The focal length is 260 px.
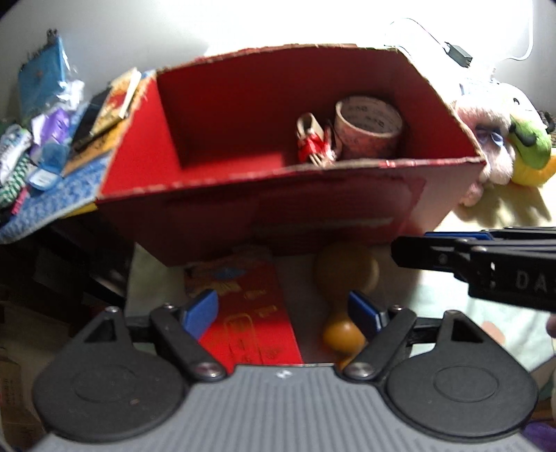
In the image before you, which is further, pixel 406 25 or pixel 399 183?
pixel 406 25

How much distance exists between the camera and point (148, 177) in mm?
229

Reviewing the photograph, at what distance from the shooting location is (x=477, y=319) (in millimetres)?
215

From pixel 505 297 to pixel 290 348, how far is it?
0.154m

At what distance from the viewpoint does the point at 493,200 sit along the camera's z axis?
28.1 cm

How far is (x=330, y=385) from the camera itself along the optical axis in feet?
0.182

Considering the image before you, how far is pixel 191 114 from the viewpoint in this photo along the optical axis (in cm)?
29.6

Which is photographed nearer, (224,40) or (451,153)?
(451,153)

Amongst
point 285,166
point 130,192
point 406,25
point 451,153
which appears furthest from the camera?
point 406,25

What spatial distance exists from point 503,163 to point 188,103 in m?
0.396

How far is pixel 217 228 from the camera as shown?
0.198 meters

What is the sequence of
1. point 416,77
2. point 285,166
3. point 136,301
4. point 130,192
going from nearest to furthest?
point 130,192 → point 416,77 → point 136,301 → point 285,166

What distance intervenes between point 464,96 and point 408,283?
0.818ft

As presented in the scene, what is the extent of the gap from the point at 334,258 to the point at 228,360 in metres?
0.117

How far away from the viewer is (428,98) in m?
0.205

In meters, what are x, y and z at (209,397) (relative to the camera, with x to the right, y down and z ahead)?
(-0.018, 0.038, 0.050)

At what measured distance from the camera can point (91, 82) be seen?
52.8 centimetres

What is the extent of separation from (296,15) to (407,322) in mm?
711

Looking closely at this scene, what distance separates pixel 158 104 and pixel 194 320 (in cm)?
26.0

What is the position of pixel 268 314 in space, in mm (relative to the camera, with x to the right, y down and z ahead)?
(-15, 64, 196)

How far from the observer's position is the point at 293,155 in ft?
1.055

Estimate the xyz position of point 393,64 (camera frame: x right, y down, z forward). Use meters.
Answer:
(0.129, -0.204, 0.250)
